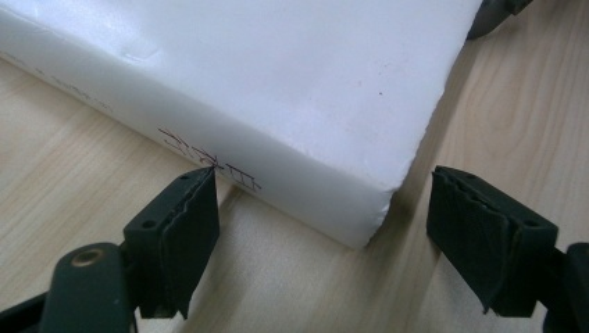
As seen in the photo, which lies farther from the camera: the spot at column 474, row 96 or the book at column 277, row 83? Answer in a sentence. Of the spot at column 474, row 96 and the book at column 277, row 83, the more distant from the viewpoint is the spot at column 474, row 96.
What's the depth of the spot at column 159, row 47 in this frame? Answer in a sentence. From the lens, the spot at column 159, row 47 is about 8.3 centimeters away.
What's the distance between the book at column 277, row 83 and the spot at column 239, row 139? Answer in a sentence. The book at column 277, row 83 and the spot at column 239, row 139 sit about 1.8 centimeters from each other.
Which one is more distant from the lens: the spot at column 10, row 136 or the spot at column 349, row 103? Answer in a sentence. From the camera's viewpoint, the farther of the spot at column 10, row 136 and the spot at column 349, row 103 is the spot at column 10, row 136.
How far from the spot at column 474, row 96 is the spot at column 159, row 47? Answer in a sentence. The distance of the spot at column 159, row 47 from the spot at column 474, row 96 is about 12.9 centimeters.
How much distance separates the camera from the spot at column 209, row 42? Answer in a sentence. From the viewpoint of this photo, the spot at column 209, row 42 is 8.5 centimeters away.
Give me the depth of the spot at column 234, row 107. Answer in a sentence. The camera is separated from the spot at column 234, row 107 by 7.6 centimeters.
